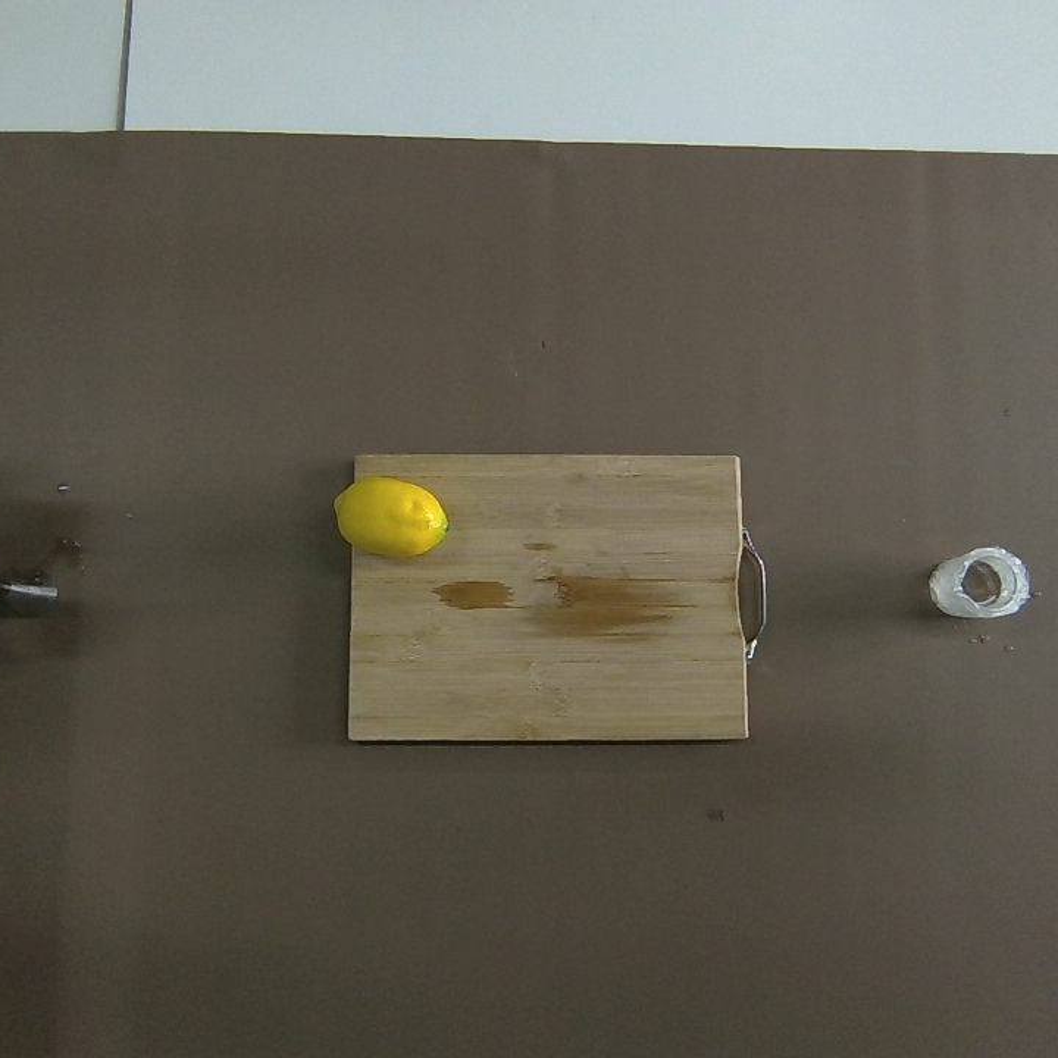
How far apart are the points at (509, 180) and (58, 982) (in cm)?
78.5
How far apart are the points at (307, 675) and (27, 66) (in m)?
0.629
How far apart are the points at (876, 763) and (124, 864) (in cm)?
63.4
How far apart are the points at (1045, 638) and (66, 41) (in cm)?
104.1
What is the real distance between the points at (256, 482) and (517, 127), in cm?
40.6
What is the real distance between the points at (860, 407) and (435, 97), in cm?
48.3
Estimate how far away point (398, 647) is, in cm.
85.1
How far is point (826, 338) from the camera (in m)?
0.910
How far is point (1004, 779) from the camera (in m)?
0.854
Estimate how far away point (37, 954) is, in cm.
81.7
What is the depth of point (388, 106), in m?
0.937
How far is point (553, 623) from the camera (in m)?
0.853
